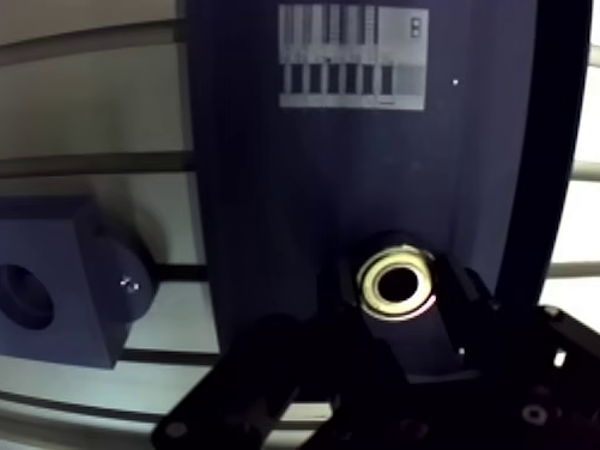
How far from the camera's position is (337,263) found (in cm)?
17.7

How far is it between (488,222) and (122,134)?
5.78 inches

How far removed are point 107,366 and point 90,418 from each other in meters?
0.088

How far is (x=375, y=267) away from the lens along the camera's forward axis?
0.554ft

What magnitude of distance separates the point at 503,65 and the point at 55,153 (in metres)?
0.176

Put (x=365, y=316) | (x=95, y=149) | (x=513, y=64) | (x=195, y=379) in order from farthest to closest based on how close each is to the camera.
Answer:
1. (x=195, y=379)
2. (x=365, y=316)
3. (x=95, y=149)
4. (x=513, y=64)

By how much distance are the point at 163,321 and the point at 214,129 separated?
0.098 meters

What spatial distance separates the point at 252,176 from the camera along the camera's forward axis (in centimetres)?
16.6

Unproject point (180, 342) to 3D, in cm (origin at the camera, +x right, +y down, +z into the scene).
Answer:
(-5.7, 5.6, 21.0)

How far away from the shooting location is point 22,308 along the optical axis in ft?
0.589

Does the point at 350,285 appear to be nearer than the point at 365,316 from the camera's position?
Yes

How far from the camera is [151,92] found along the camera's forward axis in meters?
0.158

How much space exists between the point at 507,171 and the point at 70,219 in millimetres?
166

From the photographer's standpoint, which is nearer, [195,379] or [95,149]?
[95,149]

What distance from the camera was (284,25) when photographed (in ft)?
0.466

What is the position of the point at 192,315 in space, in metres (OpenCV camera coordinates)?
(-0.049, 0.041, 0.202)

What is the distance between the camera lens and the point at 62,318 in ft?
0.572

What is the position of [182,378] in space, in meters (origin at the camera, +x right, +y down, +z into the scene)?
(-0.060, 0.078, 0.221)

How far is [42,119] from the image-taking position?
16.1 centimetres

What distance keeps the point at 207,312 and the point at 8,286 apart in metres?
0.094

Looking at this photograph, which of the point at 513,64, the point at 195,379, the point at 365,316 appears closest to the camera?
the point at 513,64

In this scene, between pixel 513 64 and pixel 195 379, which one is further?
pixel 195 379

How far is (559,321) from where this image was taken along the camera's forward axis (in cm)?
12.1
